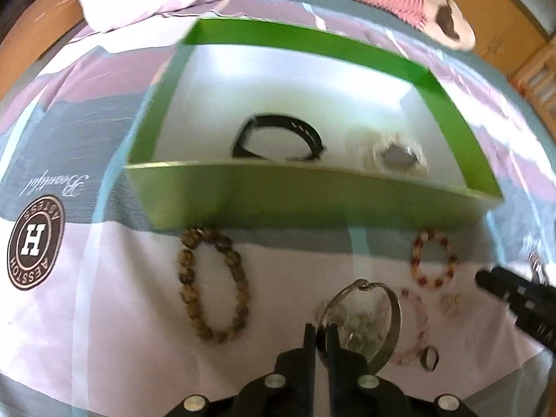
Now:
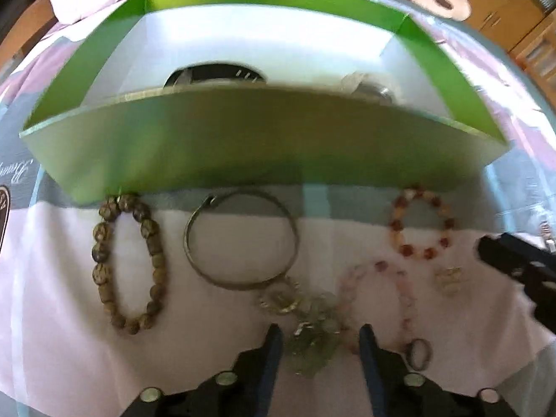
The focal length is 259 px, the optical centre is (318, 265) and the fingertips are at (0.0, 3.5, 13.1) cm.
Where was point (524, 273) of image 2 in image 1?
[510, 297]
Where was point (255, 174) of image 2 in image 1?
[313, 219]
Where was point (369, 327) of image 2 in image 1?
[397, 338]
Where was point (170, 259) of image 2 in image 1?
[251, 285]
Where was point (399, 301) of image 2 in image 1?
[416, 319]
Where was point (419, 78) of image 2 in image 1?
[434, 130]
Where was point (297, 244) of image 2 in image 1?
[346, 276]
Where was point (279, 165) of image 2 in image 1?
[330, 214]
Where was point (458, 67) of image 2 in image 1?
[468, 126]
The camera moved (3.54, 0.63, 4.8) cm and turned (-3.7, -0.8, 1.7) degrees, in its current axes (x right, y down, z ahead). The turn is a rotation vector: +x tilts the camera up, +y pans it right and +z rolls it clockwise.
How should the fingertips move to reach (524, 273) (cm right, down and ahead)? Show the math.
Match in image 1: (510, 297)
Lens distortion: too large to triangulate
Estimated depth ≈ 11.3 cm
Right of the camera ≈ 11.7 cm
Down from the camera ≈ 0.5 cm
From the fingertips = (right, down, depth) - fingertips = (11.7, 0.5, 11.3) - (0.0, 3.5, 13.1) = (11.7, -3.0, -1.8) cm
Between the fingers? no
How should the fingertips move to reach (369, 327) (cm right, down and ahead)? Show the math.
Match in image 1: (397, 338)
Lens distortion: too large to triangulate
Estimated depth ≈ 11.6 cm
Right of the camera = (x - centre x) · depth / focal length = (369 - 318) · 11.6 / 259 = 2.3 cm
Down from the camera = (y - centre y) · depth / focal length = (327 - 265) · 11.6 / 259 = 2.8 cm
From the fingertips = (right, down, depth) - fingertips = (2.3, 2.8, 11.6) - (0.0, 3.5, 13.1) = (2.3, -0.7, -1.5) cm
Between the fingers? maybe
